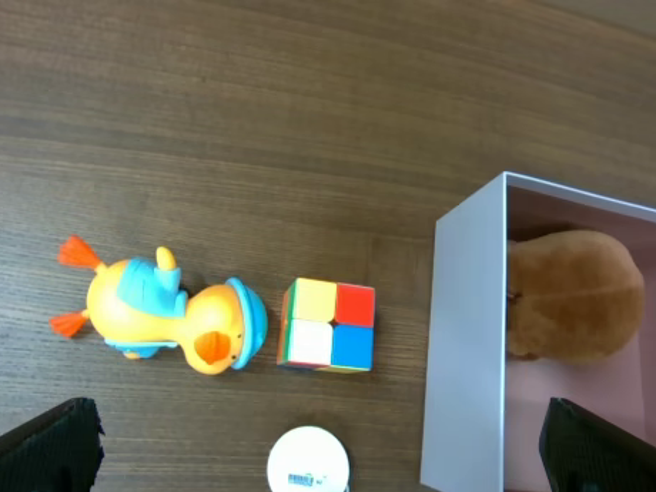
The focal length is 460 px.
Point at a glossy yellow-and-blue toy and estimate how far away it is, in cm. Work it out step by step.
Position in the image: (143, 314)
Edge pixels: (89, 291), (265, 327)
Span in the image = sqrt((265 - 89)^2 + (327 - 291)^2) = 180 px
Actual span ≈ 9.9 cm
Depth = focal length * actual span / span in the image = 460 * 9.9 / 180 = 25.3 cm
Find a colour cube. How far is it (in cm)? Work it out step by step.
Position in the image: (327, 313)
Edge pixels: (324, 369), (331, 282)
Span in the image = sqrt((331 - 324)^2 + (369 - 282)^2) = 87 px
Actual span ≈ 5.1 cm
Depth = focal length * actual span / span in the image = 460 * 5.1 / 87 = 27.0 cm
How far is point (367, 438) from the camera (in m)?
0.308
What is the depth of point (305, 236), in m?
0.338
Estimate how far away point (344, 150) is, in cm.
36.5
